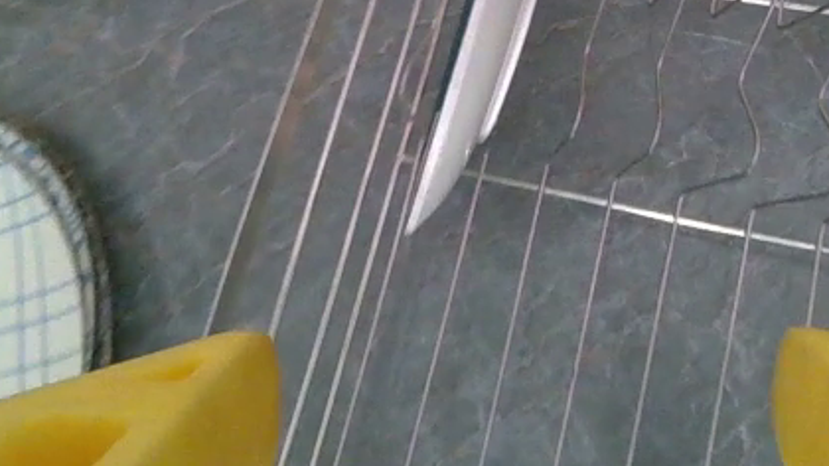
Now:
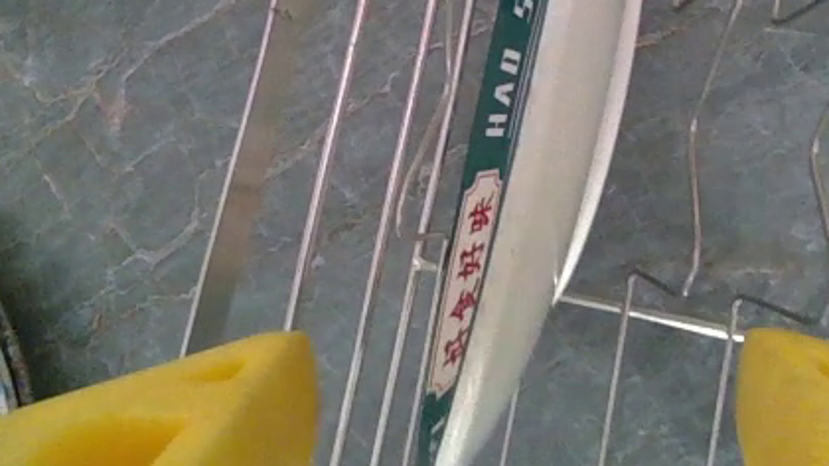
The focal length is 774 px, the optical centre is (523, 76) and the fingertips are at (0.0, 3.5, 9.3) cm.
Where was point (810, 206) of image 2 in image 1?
[672, 138]
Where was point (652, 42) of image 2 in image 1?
[572, 26]
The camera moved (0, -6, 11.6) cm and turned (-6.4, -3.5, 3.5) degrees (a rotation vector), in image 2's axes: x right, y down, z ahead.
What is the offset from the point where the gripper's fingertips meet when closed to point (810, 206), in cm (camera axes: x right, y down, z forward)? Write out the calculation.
In image 1: (672, 138)
Lens distortion: small
With the camera's turn undone = (672, 138) rotated by (6.4, 3.5, -3.5) degrees = (722, 41)
Parallax in y = 41 - 206 = -165 px
Pixels from centre = 41 - 76 = -35 px
Depth = (focal length * move down - pixels from centre * move ahead) / parallax = (774 * (-6) - (-35) * 11.6) / (-165) = (-4644 - (-406)) / (-165) = -4238 / (-165) = 25.7 cm
Right of the camera = (x - centre x) * depth / focal length = (810 - 523) * 25.7 / 774 = 9.5 cm
Down from the camera = (y - centre y) * depth / focal length = (206 - 76) * 25.7 / 774 = 4.3 cm
Offset = (right, down, depth) - fingertips = (9.5, 4.3, 25.7) - (0.0, 3.5, 9.3) = (9.5, 0.8, 16.4) cm
Would closing now pinch that exact spot? no
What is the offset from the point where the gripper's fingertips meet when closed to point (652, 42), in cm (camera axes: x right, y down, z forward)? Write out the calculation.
In image 1: (572, 26)
Lens distortion: small
With the camera's turn undone = (572, 26) rotated by (6.4, 3.5, -3.5) degrees = (615, -67)
Parallax in y = -67 - 42 = -109 px
Pixels from centre = -67 - 76 = -143 px
Depth = (focal length * move down - pixels from centre * move ahead) / parallax = (774 * (-6) - (-143) * 11.6) / (-109) = (-4644 - (-1658.8)) / (-109) = -2985.2 / (-109) = 27.4 cm
Right of the camera = (x - centre x) * depth / focal length = (652 - 523) * 27.4 / 774 = 4.6 cm
Down from the camera = (y - centre y) * depth / focal length = (42 - 76) * 27.4 / 774 = -1.2 cm
Offset = (right, down, depth) - fingertips = (4.6, -1.2, 27.4) - (0.0, 3.5, 9.3) = (4.6, -4.7, 18.1) cm
Would closing now pinch that exact spot? no
